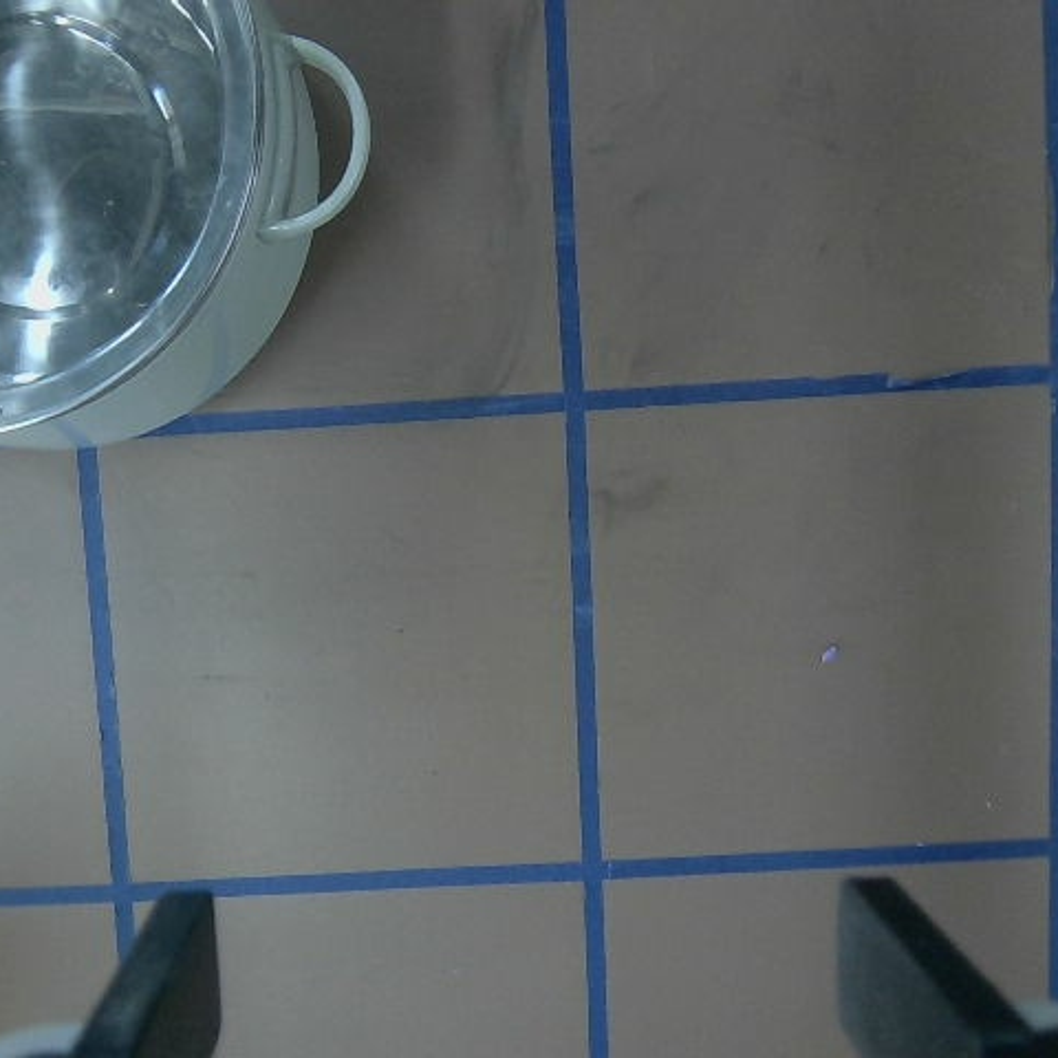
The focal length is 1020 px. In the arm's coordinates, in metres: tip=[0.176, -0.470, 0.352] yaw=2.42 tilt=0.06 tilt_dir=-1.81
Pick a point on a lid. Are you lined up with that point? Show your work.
Lid: at (20, 221)
Going straight down, the gripper lands at: (491, 619)
Error right in the picture ~ -0.194 m
Error up in the picture ~ 0.180 m
Picture right, in the arm's axes = (cos(yaw), sin(yaw)) = (cos(2.42), sin(2.42)) = (-0.751, 0.661)
Picture up, in the arm's axes = (-sin(yaw), cos(yaw)) = (-0.661, -0.751)
Move = error right * picture right + error up * picture up = -0.194 * (-0.751, 0.661) + 0.180 * (-0.661, -0.751) = (0.027, -0.263) m
New position = tip + move = (0.176, -0.470) + (0.027, -0.263) = (0.203, -0.733) m
Distance to move = sqrt(0.027**2 + (-0.263)**2) = 0.264 m
Lined up (within 0.02 m)? 0.264 >= 0.02, so no
